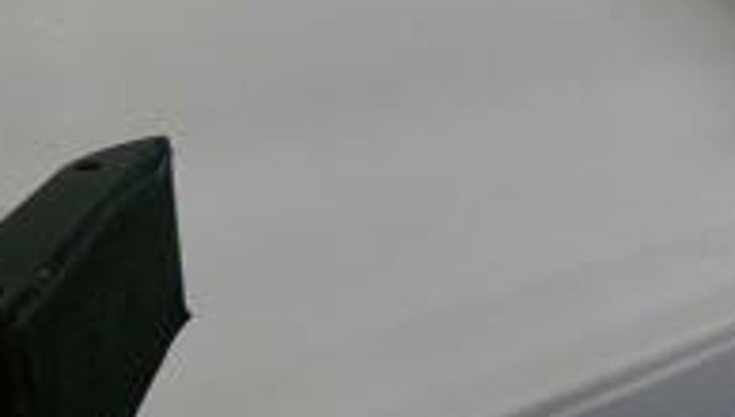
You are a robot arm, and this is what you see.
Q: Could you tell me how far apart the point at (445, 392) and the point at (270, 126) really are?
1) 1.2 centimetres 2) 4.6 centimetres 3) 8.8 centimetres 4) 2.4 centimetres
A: 3)
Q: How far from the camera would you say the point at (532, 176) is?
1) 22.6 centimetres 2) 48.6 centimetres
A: 1)
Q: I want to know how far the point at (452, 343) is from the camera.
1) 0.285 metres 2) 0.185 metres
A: 2)
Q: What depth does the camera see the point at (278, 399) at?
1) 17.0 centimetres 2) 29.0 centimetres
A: 1)
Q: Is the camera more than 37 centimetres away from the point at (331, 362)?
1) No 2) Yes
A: 1)
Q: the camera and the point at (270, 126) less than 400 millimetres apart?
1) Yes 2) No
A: 1)
